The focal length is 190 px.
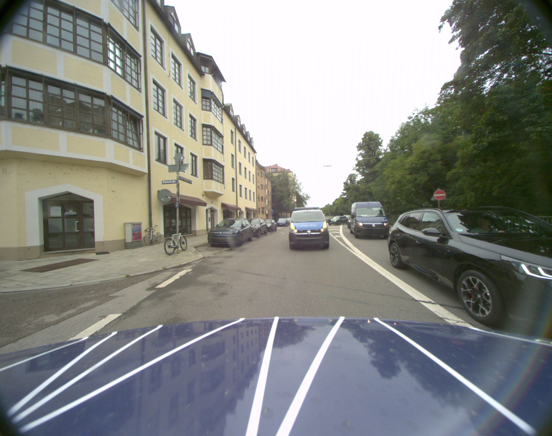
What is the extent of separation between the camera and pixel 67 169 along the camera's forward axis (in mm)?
8014

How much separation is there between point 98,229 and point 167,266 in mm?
4215

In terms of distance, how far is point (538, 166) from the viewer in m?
11.0

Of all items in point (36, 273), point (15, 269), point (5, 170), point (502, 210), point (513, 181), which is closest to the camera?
point (36, 273)

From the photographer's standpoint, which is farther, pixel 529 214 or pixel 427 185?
pixel 427 185

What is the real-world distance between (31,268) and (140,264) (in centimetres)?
340

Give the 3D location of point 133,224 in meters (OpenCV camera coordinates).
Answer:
(-7.55, 0.21, 10.21)

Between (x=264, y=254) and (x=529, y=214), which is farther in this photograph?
(x=529, y=214)

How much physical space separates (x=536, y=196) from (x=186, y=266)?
66.3 ft

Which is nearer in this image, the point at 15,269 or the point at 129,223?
the point at 15,269

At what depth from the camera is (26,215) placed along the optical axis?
7369 mm

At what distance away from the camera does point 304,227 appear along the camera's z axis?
9.13 m

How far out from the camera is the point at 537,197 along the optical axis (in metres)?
11.9

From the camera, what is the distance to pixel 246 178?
3261 centimetres

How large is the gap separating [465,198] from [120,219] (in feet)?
80.1

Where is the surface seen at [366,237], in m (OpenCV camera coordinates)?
(6.52, 1.29, 14.15)

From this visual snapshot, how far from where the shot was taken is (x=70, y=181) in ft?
26.5

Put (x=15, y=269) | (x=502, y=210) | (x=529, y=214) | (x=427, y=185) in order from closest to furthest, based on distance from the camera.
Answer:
(x=15, y=269) → (x=529, y=214) → (x=502, y=210) → (x=427, y=185)

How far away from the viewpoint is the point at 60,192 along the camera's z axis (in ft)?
26.0

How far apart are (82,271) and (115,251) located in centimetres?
293

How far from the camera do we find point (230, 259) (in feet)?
27.1

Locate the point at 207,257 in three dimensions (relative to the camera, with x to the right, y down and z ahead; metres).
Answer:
(-3.19, 1.70, 8.86)

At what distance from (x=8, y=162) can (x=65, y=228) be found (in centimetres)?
289
